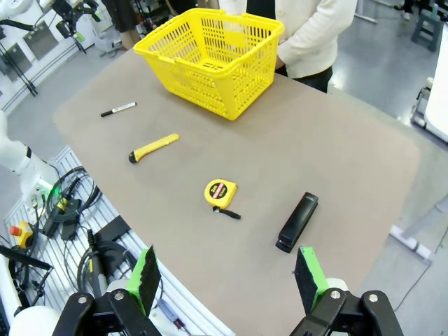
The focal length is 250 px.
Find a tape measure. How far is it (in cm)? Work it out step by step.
Pixel: (220, 190)
Edge pixels: (219, 179), (223, 213)
Size in the image = √((223 - 219)² + (213 - 179)²) = 34 px
Actual size ≈ 7.4 cm
Distance from the camera = focal length · actual size / size in the image = 250 · 7.4 / 34 = 54.4 cm
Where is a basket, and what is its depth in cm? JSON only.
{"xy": [212, 57], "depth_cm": 79.2}
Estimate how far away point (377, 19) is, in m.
2.400
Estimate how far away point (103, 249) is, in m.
0.673
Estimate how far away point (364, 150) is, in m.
0.532
